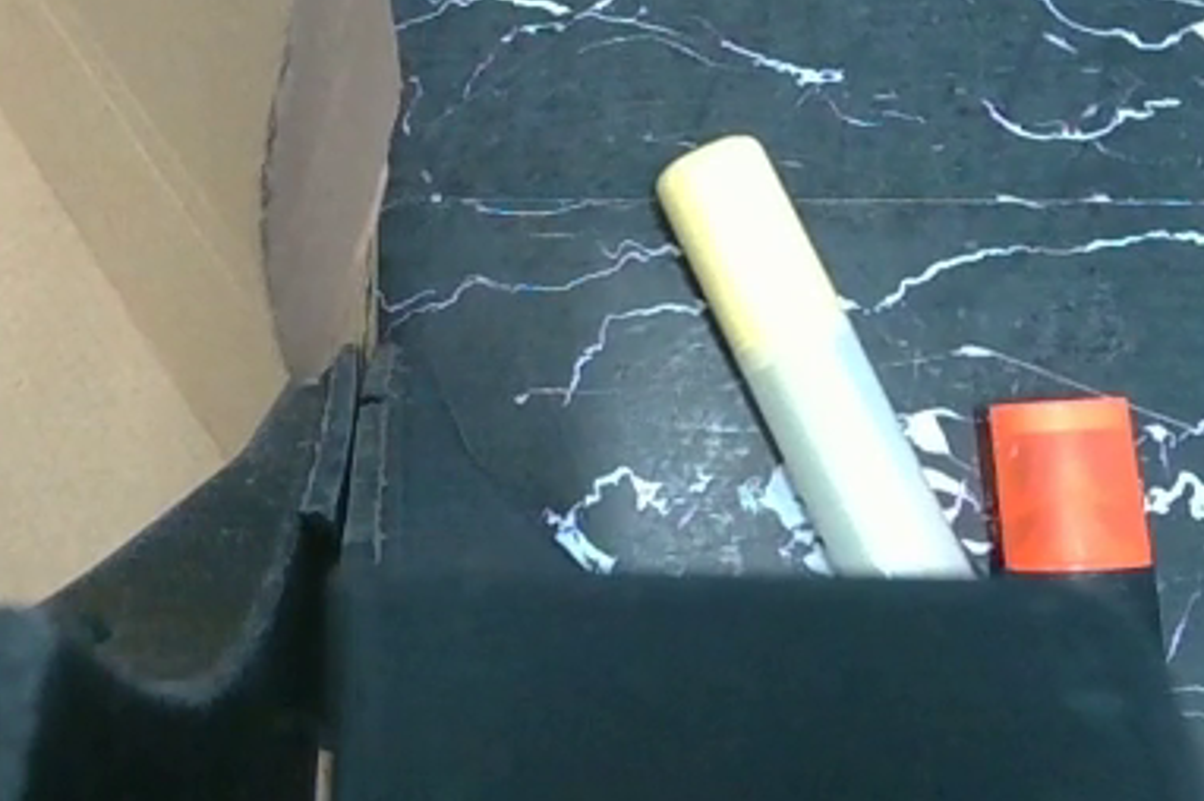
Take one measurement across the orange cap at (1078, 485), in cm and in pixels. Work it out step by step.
Physical span ~ 2.7 cm
Opposite edges: (994, 491), (1142, 481)
Span in the image = sqrt((1142 - 994)**2 + (491 - 481)**2) = 148 px
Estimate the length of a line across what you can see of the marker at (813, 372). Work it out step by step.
Physical span ~ 2.3 cm
Opposite edges: (757, 401), (861, 349)
Span in the image = sqrt((861 - 757)**2 + (401 - 349)**2) = 116 px
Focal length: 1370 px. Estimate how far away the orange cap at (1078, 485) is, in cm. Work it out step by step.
Distance from the camera = focal length * physical span / span in the image = 1370 * 2.7 / 148 = 25.0 cm
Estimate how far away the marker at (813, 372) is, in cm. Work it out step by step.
Distance from the camera = focal length * physical span / span in the image = 1370 * 2.3 / 116 = 27.2 cm
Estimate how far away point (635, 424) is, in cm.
28.9
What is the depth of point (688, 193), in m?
0.281
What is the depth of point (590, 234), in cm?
29.8
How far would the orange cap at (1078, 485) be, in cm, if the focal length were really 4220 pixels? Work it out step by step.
Distance from the camera = focal length * physical span / span in the image = 4220 * 2.7 / 148 = 77.0 cm
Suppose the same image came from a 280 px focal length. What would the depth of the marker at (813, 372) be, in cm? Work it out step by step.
Distance from the camera = focal length * physical span / span in the image = 280 * 2.3 / 116 = 5.6 cm
